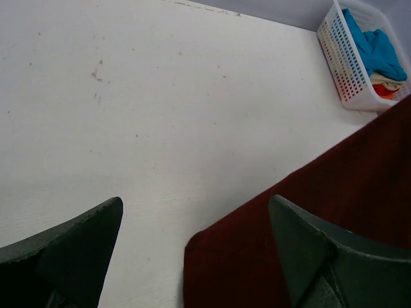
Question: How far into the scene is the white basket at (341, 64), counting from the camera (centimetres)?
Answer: Depth: 68.7 cm.

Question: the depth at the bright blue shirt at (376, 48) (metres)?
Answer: Close to 0.718 m.

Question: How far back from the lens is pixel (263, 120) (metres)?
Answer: I'd say 0.561 m.

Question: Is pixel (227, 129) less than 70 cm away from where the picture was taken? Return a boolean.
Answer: true

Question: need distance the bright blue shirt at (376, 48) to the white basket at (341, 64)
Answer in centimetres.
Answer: I get 13.5 cm.

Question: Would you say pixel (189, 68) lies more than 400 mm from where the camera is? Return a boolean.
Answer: true

